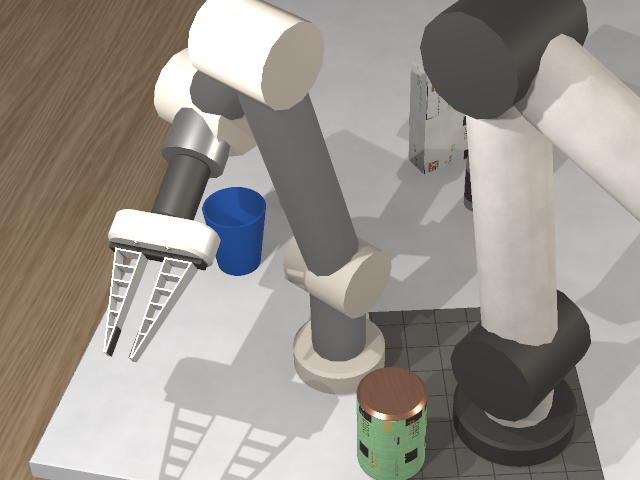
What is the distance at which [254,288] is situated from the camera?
1581mm

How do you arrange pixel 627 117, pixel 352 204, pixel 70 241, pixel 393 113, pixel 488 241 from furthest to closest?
1. pixel 70 241
2. pixel 393 113
3. pixel 352 204
4. pixel 488 241
5. pixel 627 117

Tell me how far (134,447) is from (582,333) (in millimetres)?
508

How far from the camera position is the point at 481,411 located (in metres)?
1.374

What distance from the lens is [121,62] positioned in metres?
3.503

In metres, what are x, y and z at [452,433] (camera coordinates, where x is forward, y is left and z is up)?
(1.396, -0.148, -0.216)

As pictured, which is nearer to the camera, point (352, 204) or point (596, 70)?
point (596, 70)

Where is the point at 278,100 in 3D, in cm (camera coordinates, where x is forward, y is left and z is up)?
(108.5, 3.6, 12.1)

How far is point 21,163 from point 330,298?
6.548ft

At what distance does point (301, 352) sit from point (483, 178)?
378mm

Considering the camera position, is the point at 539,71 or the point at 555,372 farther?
the point at 555,372

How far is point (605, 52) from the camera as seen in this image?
196.1 centimetres

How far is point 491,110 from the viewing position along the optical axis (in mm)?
1092

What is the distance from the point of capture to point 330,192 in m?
1.242

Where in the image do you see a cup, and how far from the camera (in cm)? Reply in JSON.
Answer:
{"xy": [237, 240], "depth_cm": 154.8}

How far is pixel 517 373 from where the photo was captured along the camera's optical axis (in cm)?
126.4

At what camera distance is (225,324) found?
1.535 metres

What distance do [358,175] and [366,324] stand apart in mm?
329
